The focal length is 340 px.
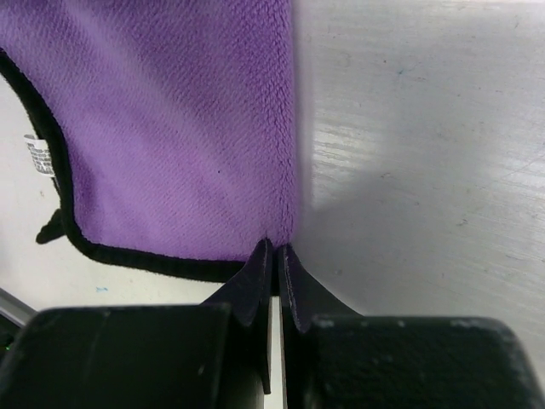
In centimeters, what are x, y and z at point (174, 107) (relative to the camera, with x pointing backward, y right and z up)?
(-14.4, -4.5, 4.4)

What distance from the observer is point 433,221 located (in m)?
0.118

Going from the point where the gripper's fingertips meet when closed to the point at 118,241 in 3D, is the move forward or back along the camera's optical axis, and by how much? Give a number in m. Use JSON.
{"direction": "forward", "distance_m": 0.040}

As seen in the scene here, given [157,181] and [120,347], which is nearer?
[120,347]

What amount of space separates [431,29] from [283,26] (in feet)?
0.156

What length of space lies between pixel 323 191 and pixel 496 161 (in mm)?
59

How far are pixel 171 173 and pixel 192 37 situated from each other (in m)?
0.059

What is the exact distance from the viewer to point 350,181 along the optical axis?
127mm

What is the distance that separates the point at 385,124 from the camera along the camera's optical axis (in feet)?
0.372

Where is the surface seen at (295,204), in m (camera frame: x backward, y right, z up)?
(-0.140, 0.007, 0.002)

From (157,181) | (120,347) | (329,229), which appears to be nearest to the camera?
(120,347)

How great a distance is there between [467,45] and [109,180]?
0.548 ft

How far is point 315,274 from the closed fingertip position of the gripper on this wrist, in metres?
0.021

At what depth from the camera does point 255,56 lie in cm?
12.2

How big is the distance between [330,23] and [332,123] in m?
0.033

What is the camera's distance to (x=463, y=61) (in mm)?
97

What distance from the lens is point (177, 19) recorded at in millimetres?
128

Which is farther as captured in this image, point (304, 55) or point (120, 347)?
point (304, 55)

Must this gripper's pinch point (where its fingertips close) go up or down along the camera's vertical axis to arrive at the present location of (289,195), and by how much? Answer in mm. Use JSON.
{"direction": "up", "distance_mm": 24}

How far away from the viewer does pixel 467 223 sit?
11.3 centimetres

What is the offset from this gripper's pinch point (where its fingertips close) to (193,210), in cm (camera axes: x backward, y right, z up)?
(-1.1, -4.0, 1.7)

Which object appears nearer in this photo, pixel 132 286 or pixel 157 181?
pixel 157 181

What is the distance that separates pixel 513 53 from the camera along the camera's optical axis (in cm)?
9.1

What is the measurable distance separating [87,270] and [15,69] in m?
0.140

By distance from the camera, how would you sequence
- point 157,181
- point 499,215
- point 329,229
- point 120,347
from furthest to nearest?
point 157,181
point 329,229
point 499,215
point 120,347

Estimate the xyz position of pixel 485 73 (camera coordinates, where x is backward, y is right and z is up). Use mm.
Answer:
(-95, 59, 39)

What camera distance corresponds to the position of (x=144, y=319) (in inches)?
1.31
